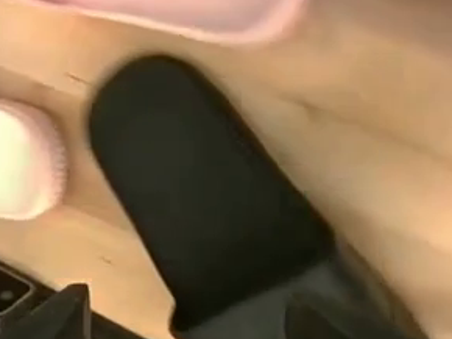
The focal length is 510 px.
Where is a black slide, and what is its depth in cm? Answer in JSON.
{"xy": [236, 235], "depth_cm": 27.3}
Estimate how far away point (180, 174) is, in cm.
28.5
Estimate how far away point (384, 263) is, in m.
0.269
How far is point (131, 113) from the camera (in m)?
0.289
